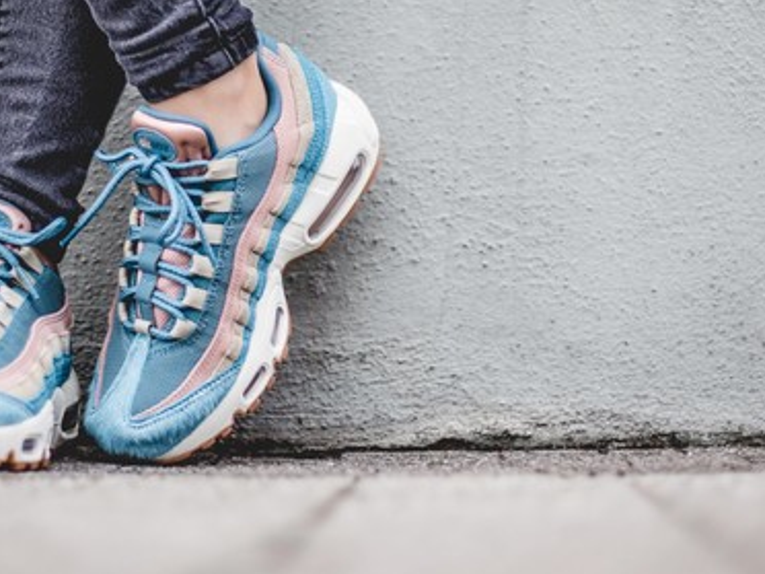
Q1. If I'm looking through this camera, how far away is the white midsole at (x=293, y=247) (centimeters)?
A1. It's roughly 72.0 cm from the lens.

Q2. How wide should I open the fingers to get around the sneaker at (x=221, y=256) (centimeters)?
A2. About 11.2 cm, judging by the image.

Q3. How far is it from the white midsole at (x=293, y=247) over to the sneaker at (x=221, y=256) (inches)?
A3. Best guess: 1.8 in.

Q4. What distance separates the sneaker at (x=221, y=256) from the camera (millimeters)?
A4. I'd estimate 697 mm.

